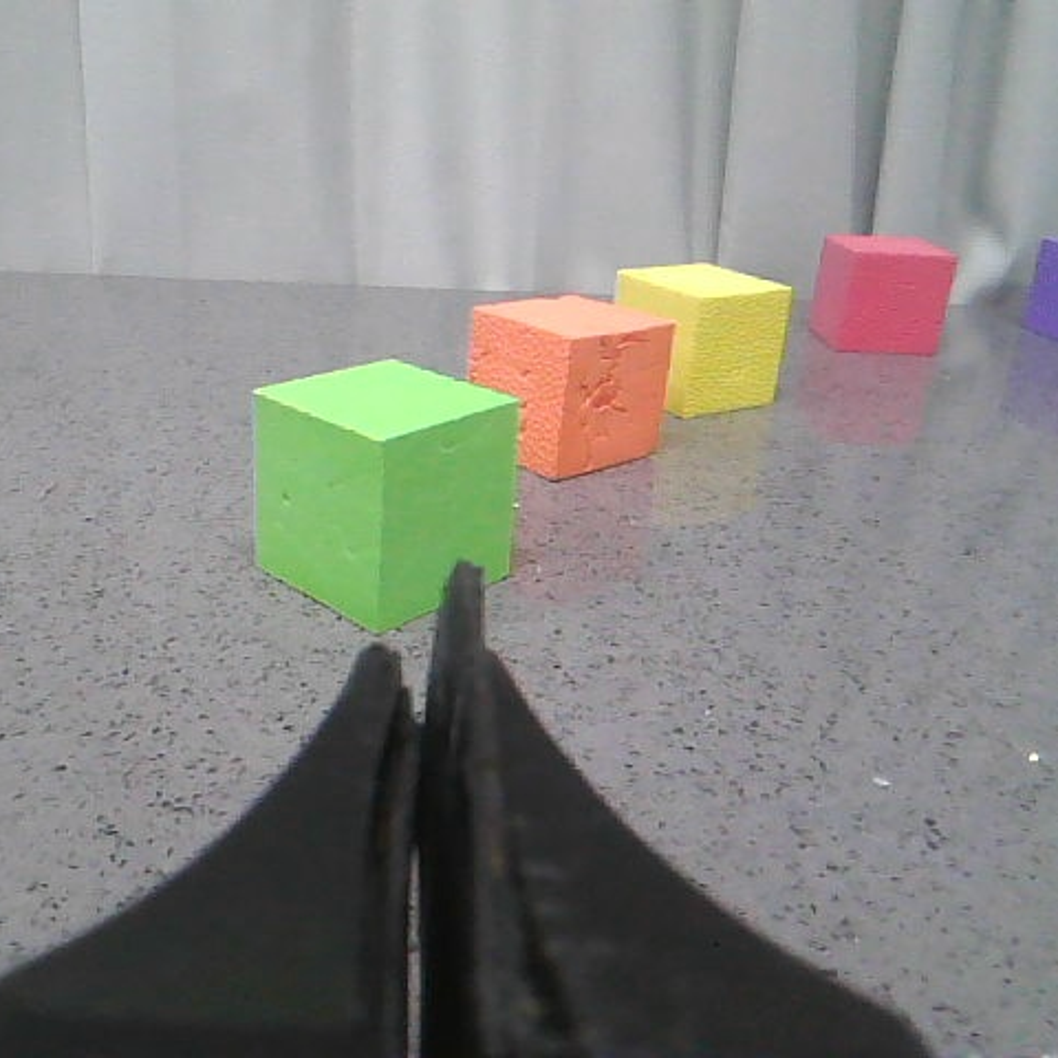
Relative to the green cube at <386, 461>, tell me if the orange cube at <583, 362> is right or left in the image.
Answer:
right
Is the green cube at <386, 461> less than 4cm wide from edge to edge? (Y/N)
Answer:
N
